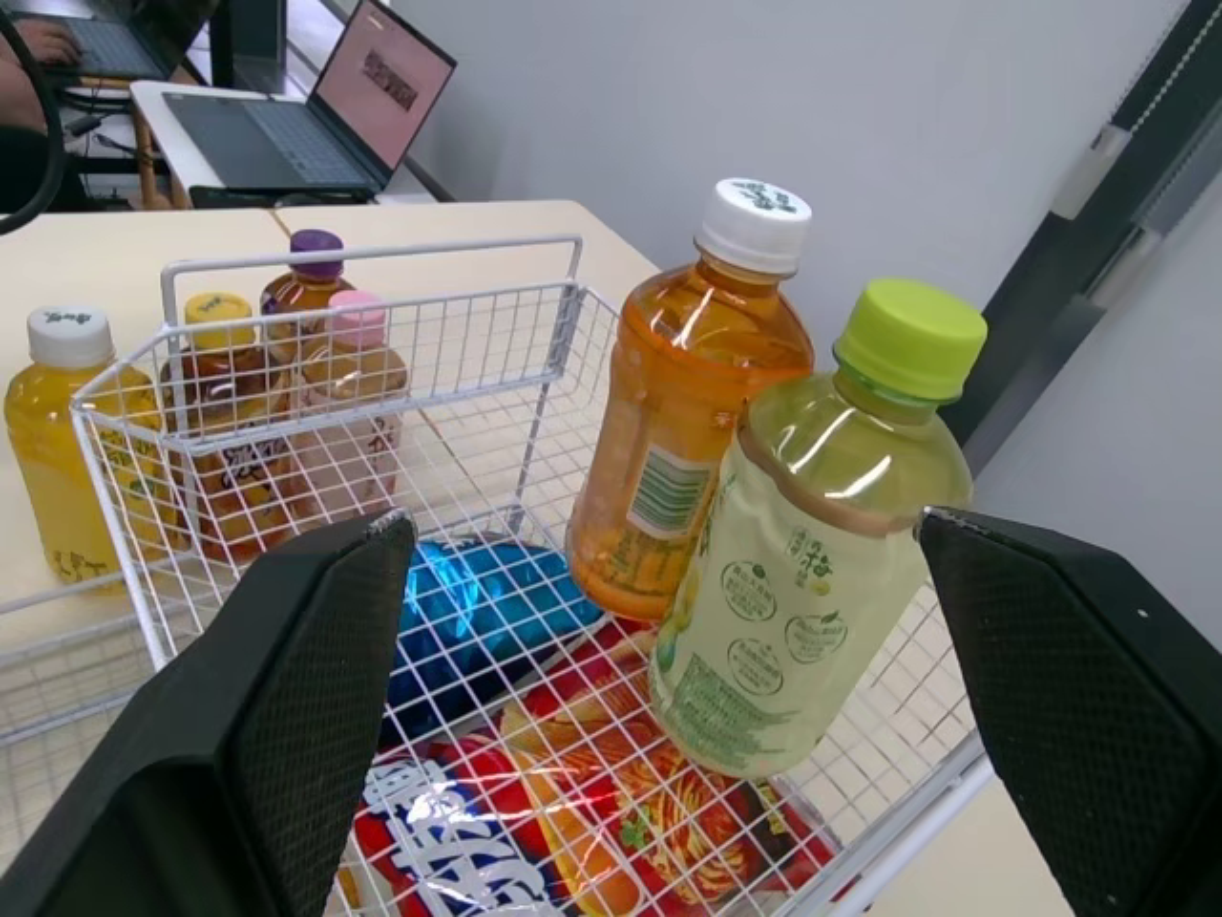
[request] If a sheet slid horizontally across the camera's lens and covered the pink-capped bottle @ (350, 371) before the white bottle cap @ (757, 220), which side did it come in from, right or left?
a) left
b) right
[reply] a
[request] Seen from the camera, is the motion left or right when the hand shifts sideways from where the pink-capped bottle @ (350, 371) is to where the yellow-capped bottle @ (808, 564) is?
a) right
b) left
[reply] a
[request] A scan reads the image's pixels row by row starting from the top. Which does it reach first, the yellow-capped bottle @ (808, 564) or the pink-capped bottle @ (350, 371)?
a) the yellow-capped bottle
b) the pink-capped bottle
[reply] b
